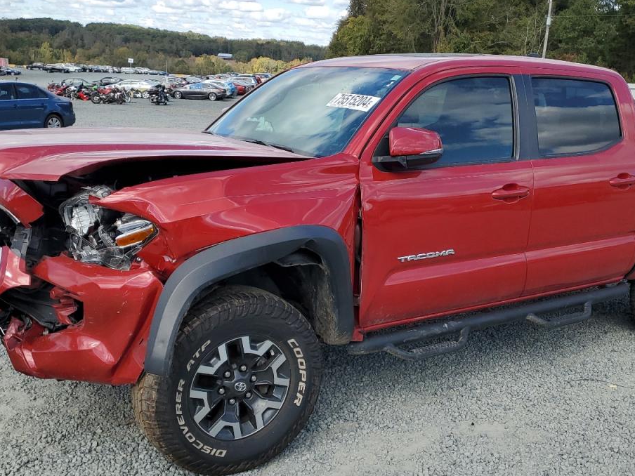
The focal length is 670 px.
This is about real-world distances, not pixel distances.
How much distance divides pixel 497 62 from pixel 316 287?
5.56 feet

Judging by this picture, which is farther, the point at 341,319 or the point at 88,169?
the point at 341,319

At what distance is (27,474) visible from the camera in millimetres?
3068

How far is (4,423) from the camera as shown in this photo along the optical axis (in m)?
3.48

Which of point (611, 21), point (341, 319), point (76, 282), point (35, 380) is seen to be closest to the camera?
point (76, 282)

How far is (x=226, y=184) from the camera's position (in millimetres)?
2948

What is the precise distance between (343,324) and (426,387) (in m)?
0.99

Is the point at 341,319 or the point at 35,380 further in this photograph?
the point at 35,380

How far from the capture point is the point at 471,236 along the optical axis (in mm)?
3603

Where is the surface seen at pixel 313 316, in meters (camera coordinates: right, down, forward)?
(-0.02, 0.40, 3.40)

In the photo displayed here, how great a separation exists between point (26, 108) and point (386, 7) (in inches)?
2352

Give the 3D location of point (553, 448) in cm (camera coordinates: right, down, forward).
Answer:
(119, 107, 332)

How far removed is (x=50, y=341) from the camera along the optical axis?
285cm

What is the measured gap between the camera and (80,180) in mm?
3069

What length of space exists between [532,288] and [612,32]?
6881cm

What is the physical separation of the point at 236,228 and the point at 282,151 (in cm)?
64

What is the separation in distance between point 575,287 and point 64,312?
304 centimetres

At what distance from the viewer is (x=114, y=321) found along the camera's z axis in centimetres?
278

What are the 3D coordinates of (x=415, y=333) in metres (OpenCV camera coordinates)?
(0.53, 0.51, 3.58)

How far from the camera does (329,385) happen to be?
4.00 metres

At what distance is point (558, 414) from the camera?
12.1 feet

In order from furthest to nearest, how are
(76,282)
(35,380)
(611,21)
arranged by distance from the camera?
1. (611,21)
2. (35,380)
3. (76,282)

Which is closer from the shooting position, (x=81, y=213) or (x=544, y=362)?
(x=81, y=213)
